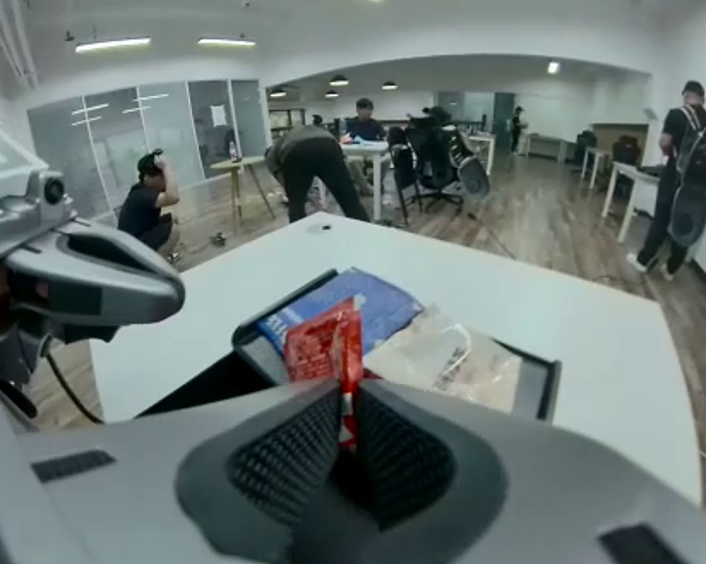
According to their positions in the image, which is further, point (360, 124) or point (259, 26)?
point (259, 26)

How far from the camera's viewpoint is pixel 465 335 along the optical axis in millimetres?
190

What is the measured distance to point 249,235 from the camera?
247.4cm

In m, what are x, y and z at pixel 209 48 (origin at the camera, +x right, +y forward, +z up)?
(-2.865, 3.527, 4.521)

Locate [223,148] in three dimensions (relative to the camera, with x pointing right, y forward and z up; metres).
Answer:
(-2.750, 4.680, 2.770)

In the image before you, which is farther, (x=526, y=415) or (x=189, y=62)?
(x=189, y=62)

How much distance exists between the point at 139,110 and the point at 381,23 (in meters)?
4.432

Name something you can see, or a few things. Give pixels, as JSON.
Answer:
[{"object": "red packet", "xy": [323, 338]}]

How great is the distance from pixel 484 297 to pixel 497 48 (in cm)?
443.8

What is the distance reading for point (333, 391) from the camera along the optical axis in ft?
0.342

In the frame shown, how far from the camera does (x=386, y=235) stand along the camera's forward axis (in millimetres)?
553

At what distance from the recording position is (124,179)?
339.0 cm

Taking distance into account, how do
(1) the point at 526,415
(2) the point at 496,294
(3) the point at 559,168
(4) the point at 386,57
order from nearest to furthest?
1. (1) the point at 526,415
2. (2) the point at 496,294
3. (4) the point at 386,57
4. (3) the point at 559,168

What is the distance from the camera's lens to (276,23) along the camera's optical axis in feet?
11.570

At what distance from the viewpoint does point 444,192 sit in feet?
9.424

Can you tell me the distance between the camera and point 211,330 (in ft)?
1.089

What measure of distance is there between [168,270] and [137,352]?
0.244 metres

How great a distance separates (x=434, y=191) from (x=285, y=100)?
4397mm
